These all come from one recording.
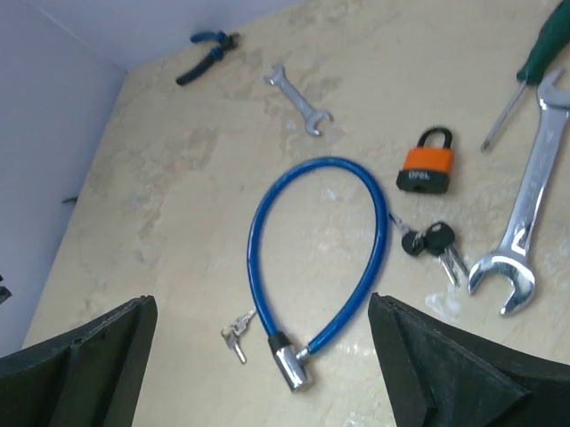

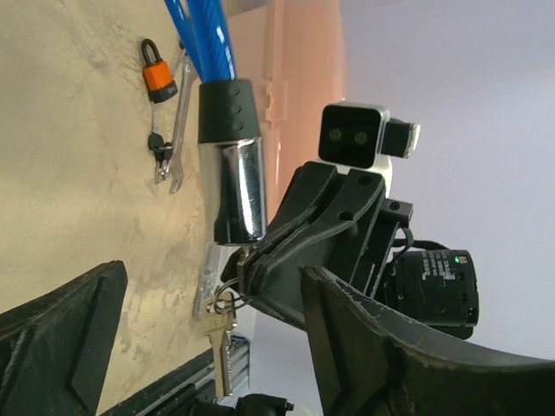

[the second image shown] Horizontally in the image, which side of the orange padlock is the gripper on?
Right.
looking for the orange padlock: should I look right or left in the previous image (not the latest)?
Right.
